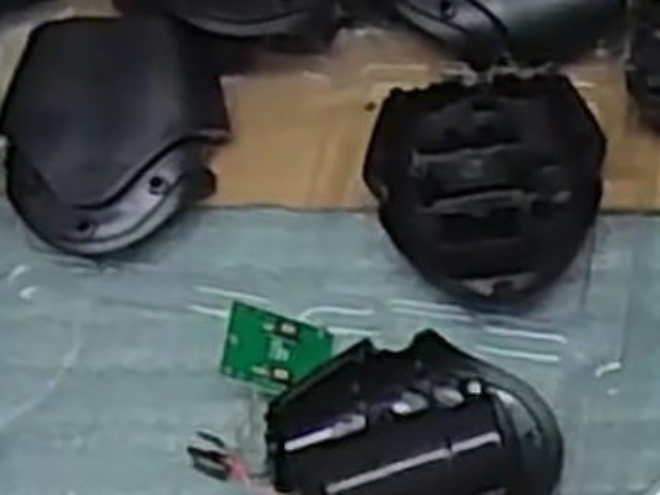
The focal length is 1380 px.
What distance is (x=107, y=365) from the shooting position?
0.330 m

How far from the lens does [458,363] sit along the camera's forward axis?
30.3cm

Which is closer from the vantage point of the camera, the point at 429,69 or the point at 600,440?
the point at 600,440

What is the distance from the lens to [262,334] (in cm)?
31.0

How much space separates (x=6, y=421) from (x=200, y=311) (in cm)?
4.9

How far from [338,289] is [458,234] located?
0.035 metres

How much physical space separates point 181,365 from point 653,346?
0.362 feet

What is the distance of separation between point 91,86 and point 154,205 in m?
0.035

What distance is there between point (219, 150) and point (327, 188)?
2.8 centimetres

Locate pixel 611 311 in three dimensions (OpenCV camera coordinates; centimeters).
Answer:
(6.5, 1.5, 31.8)

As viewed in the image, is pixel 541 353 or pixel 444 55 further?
pixel 444 55

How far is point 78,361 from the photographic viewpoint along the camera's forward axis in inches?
13.00

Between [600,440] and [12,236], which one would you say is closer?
[600,440]

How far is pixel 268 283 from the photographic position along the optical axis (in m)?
0.335

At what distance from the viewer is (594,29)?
335mm

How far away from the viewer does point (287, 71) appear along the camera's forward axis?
1.154ft

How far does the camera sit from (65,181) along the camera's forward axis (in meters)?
0.332

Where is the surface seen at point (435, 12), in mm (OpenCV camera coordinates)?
(26, -58, 339)

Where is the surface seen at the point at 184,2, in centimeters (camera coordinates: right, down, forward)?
(-3.5, -5.9, 33.8)

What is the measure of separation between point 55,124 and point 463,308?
106 mm

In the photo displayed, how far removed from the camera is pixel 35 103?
338mm
